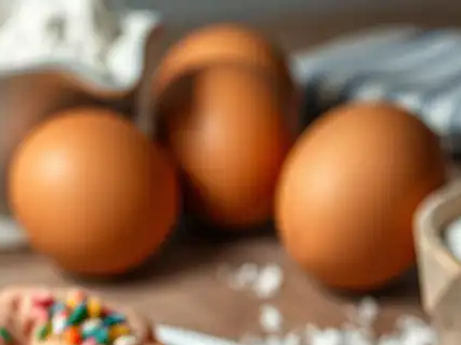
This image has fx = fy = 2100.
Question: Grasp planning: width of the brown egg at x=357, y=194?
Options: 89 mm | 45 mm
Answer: 45 mm

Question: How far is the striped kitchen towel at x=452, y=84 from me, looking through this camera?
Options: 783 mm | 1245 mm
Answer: 783 mm

